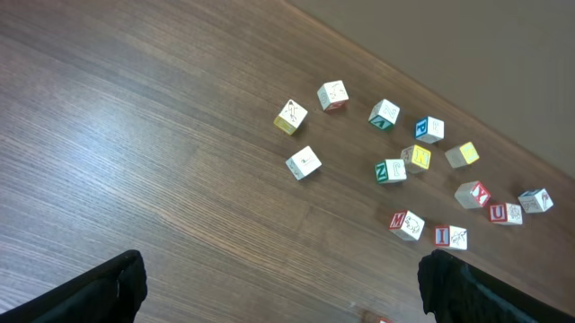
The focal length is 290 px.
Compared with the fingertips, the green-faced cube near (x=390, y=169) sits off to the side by fourteen centimetres to the right.
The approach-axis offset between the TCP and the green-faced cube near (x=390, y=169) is twenty-nine centimetres.
